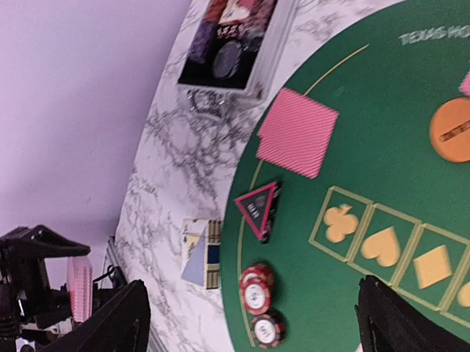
Sideways distance, fingertips to the dark triangular marker? Give it in cm.
=> 0.6 cm to the right.
In its own camera frame, must the tool tip rise or drop to point straight at the orange button?
=> Up.
How far ahead, along the approach direction, is the dark triangular marker from the gripper fingers? Give it in cm.
=> 18.1 cm.
Teleop check — nudging the hand 5 cm forward, would it still be short of the orange button? Return a boolean.
=> True
Side offset from my fingertips to the orange button? Give it in cm.
=> 15.6 cm to the right.
